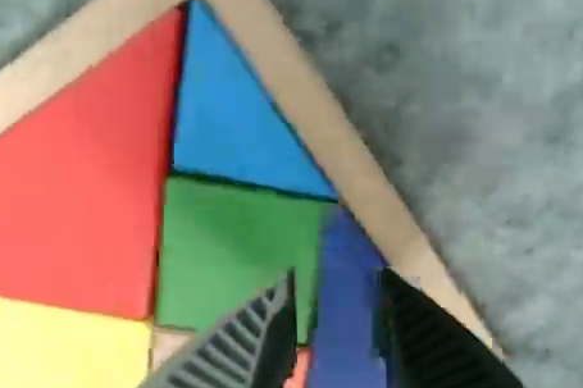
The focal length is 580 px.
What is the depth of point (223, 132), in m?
0.122
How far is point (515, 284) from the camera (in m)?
0.136
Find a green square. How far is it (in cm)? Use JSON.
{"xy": [235, 238], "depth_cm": 13.1}
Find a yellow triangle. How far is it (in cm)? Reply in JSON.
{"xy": [44, 371], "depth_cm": 14.3}
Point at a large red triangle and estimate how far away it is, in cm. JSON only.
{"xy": [55, 206], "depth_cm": 12.6}
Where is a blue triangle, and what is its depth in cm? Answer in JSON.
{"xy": [232, 135], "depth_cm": 12.3}
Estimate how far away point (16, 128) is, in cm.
12.0
